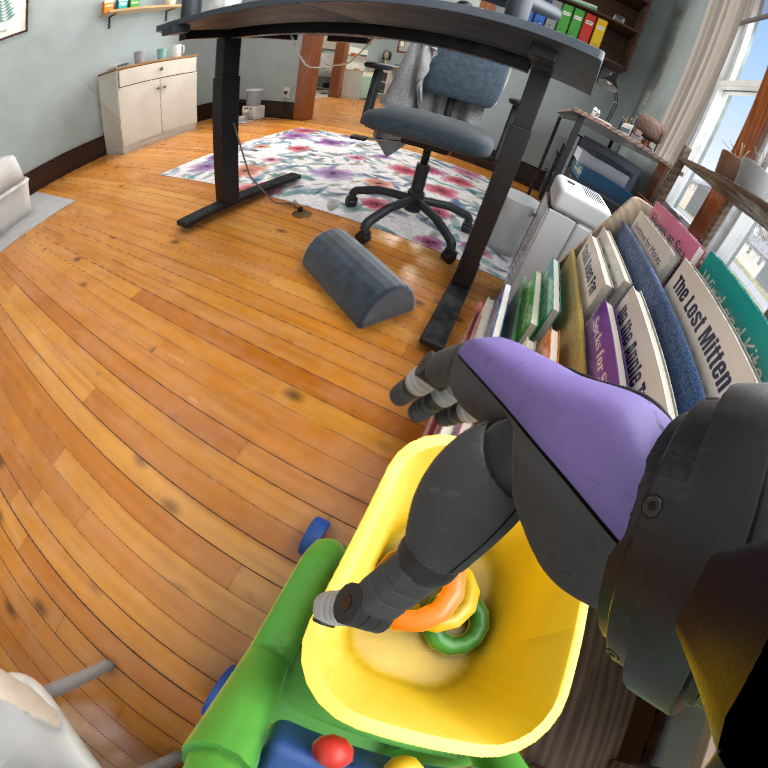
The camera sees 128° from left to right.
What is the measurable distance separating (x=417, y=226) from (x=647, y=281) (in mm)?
1189

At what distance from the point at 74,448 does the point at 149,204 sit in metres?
1.317

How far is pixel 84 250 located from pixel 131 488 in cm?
116.0

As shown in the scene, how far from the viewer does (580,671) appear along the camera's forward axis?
0.354 m

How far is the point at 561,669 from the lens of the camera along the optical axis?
0.173 m

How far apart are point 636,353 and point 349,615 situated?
1.226ft

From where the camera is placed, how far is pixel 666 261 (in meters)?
0.344

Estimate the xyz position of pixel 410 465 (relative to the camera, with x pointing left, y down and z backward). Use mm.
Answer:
(-22, 68, -279)

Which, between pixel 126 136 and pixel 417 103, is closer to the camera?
pixel 417 103

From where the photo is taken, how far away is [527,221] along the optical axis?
1.240m

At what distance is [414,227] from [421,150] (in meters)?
1.656

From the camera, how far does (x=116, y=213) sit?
117.8 cm

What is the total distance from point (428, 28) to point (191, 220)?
108.4 centimetres

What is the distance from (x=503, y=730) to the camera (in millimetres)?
148

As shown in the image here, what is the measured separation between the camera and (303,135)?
7.312ft

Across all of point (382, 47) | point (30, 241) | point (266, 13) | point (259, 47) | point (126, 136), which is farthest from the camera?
point (382, 47)

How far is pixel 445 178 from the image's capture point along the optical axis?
1.976 m

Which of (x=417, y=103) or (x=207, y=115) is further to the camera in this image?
(x=207, y=115)

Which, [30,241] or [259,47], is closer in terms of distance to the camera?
[30,241]

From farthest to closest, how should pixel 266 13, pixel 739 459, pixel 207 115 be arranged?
pixel 207 115, pixel 266 13, pixel 739 459

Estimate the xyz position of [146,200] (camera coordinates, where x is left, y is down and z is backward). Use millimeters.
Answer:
(1209, -934, -1275)

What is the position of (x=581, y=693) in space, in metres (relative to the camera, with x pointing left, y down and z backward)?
(-0.322, 0.505, -0.327)

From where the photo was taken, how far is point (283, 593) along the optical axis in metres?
0.283
